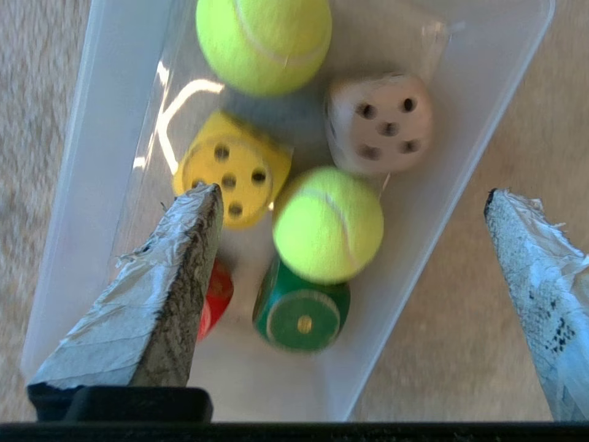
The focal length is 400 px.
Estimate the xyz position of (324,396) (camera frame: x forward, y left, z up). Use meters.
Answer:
(0.305, -0.023, -0.137)

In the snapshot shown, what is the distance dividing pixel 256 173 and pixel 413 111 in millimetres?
91

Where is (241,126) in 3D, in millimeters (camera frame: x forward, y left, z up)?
(224, 29, 53)

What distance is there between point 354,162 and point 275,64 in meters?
0.067

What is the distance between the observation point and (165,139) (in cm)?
24.4

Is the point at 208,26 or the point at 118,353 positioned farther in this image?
the point at 208,26

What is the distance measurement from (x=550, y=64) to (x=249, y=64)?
7.96 inches

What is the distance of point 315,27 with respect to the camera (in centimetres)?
18.6

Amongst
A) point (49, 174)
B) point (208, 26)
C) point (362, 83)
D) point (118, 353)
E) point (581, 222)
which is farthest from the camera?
point (581, 222)

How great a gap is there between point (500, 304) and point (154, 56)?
0.977 ft

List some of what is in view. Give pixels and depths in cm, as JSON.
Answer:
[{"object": "cream die", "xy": [379, 123], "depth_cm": 21.0}]

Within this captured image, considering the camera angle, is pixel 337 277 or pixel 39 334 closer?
pixel 337 277

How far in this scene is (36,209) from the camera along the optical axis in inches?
10.02

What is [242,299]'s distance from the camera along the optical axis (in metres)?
0.273

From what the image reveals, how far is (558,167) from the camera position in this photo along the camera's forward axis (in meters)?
0.269

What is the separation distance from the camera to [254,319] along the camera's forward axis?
26.0 cm

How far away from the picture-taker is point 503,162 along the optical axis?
0.265 meters

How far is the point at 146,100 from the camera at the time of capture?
23.9 centimetres
